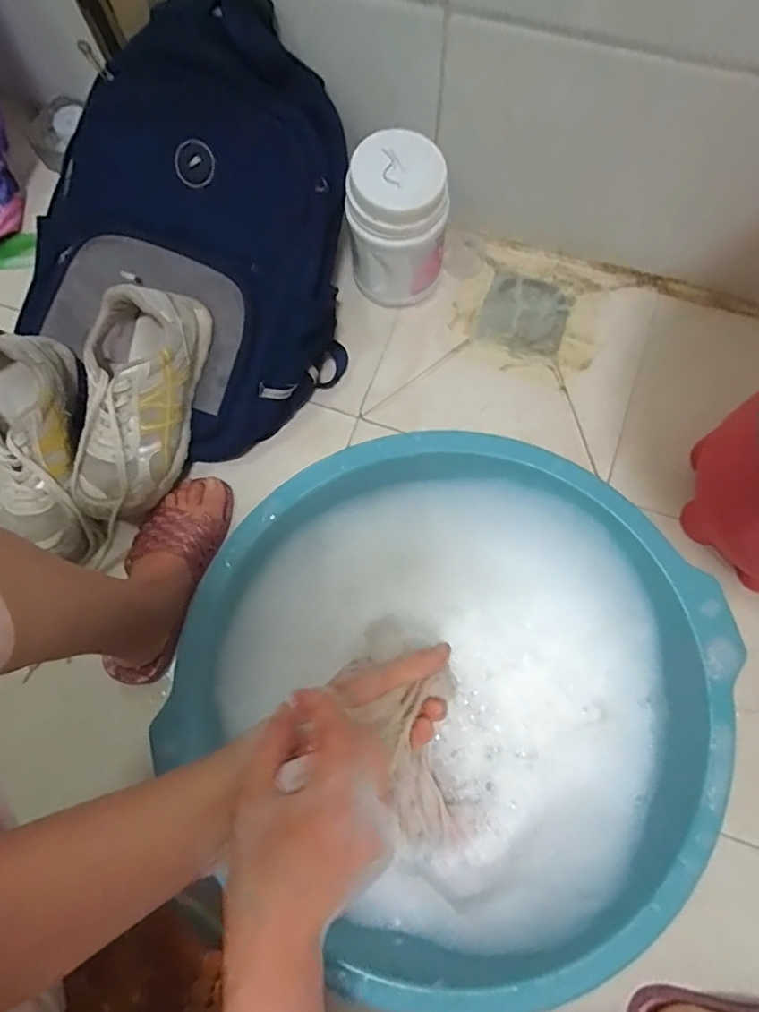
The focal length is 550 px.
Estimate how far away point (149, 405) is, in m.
0.535
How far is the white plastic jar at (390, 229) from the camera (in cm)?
63.2
